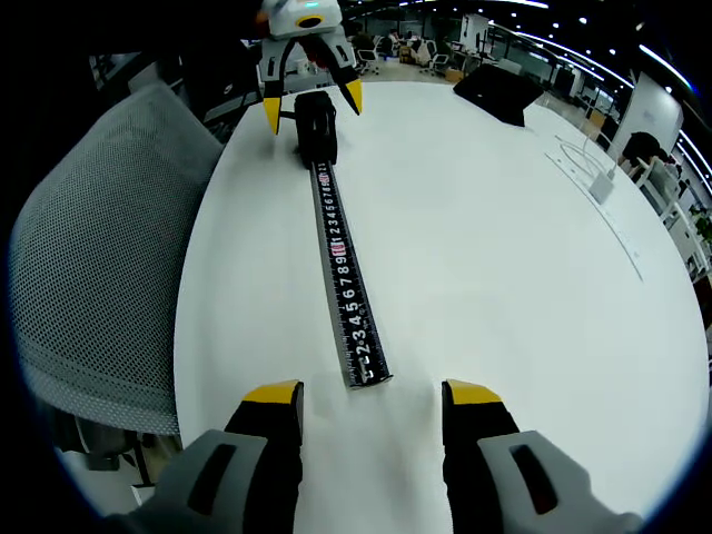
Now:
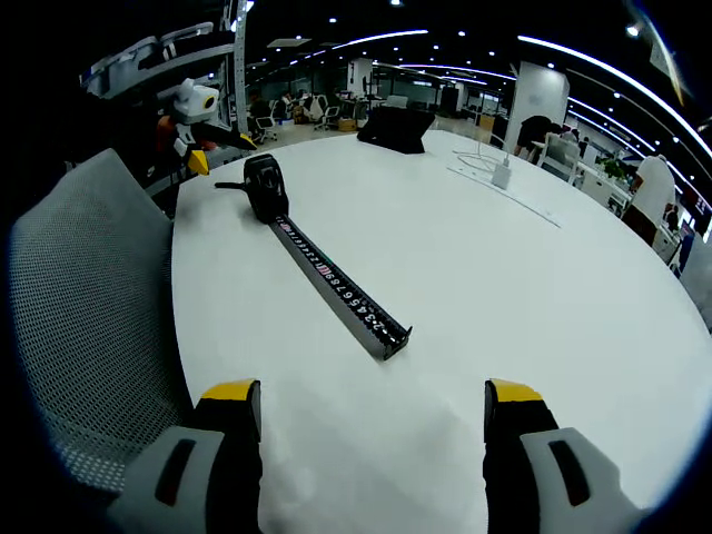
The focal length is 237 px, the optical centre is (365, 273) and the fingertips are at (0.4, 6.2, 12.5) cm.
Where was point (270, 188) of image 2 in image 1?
[315, 130]
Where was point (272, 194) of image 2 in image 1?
[318, 136]
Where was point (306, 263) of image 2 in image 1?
[323, 233]
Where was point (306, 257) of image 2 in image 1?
[326, 226]
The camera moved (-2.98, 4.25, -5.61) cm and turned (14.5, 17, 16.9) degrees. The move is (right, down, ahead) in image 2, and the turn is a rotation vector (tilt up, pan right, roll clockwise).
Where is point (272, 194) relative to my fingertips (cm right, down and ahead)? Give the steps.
In image 1: (318, 136)
Lens distortion: large, but it has little effect on this depth
With the camera's turn undone = (318, 136) rotated by (-14.5, -17, -16.9) degrees = (216, 224)
Shift in x = 216 − 272 = -56 px
Pixels from centre = 216 − 365 = -149 px
Depth = (focal length × move right − pixels from centre × move ahead) / shift = (237 × (-2.98) − (-149) × (-5.61)) / (-56) = (-706.26 − 835.89) / (-56) = -1542.15 / (-56) = 27.5 cm
Right of the camera ≈ -12.0 cm
Down from the camera ≈ -10.2 cm
Offset = (right, down, depth) − fingertips = (-12.0, -10.2, 27.5) − (0.4, 6.2, 12.5) = (-12.4, -16.4, 15.0) cm
Between the fingers? no
